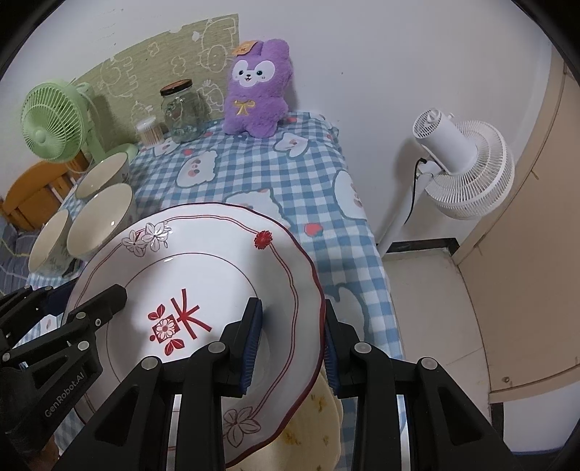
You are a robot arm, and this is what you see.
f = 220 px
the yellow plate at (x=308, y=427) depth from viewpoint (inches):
4.9
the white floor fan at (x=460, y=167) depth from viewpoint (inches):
15.0
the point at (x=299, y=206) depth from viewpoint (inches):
11.6
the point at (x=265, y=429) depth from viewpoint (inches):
2.9
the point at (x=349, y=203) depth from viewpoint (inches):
11.5
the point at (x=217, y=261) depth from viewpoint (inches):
5.9
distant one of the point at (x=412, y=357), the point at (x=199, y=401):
point at (x=412, y=357)
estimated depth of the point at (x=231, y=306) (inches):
5.2
